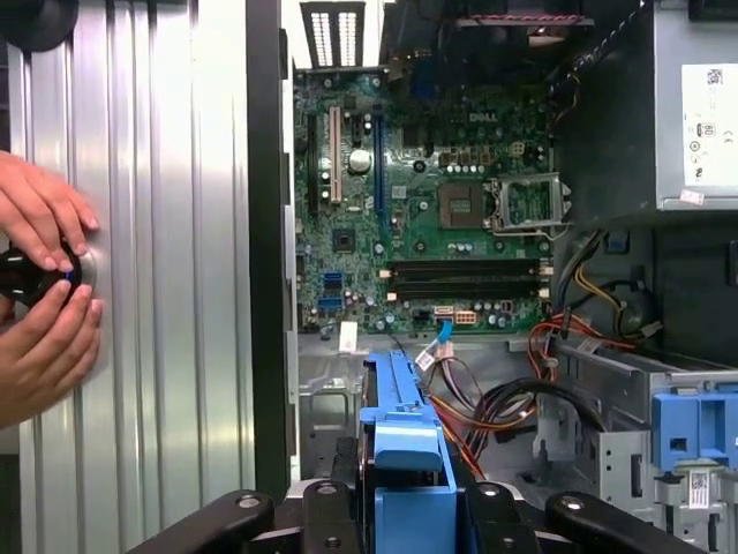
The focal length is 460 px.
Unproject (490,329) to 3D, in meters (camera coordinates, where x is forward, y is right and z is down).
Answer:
(0.432, 0.115, 0.044)

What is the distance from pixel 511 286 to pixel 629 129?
0.532 feet

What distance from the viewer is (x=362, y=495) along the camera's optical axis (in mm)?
125

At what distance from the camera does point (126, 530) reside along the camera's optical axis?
442mm

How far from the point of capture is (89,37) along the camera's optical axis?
1.417 ft

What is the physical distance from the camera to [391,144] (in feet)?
1.39

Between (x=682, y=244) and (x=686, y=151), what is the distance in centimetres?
14.2

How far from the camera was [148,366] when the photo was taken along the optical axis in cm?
44.0

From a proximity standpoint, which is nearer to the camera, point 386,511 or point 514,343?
point 386,511

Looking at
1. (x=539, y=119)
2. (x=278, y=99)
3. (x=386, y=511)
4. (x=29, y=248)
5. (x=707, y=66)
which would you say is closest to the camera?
(x=386, y=511)

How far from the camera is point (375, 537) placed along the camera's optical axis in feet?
0.38

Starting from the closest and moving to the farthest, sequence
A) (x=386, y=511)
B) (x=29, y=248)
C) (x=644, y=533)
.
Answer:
(x=644, y=533)
(x=386, y=511)
(x=29, y=248)

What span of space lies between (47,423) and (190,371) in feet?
0.48

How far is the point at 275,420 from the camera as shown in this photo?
270 mm

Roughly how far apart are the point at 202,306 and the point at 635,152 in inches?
15.16

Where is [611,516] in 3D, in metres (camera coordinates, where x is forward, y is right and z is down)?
(0.100, 0.054, 0.051)

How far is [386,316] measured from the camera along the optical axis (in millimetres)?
417

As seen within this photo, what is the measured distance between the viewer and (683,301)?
40.1cm

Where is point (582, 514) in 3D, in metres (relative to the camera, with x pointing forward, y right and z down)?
(0.101, 0.048, 0.052)

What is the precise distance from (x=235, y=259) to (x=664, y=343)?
1.364ft

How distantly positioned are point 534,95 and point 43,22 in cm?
46.5

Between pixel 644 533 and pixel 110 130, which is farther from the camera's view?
pixel 110 130
